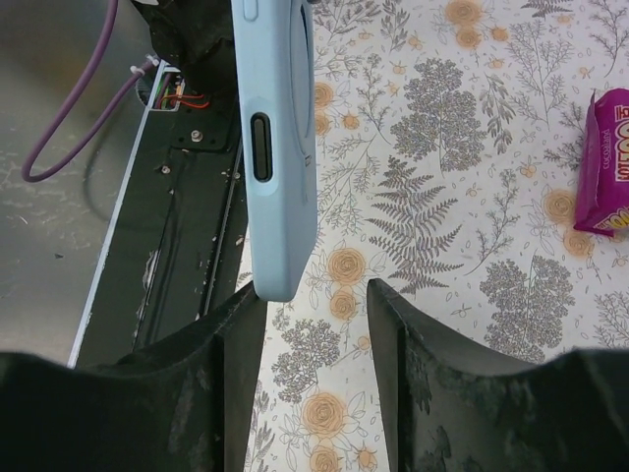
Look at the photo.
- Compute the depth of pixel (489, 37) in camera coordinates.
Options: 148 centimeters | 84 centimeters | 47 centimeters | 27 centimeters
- 47 centimeters
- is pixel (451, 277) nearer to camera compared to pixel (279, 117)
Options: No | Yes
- No
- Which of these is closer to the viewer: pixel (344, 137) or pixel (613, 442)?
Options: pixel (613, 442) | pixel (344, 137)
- pixel (613, 442)
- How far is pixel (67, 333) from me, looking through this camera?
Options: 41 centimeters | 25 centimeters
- 41 centimeters
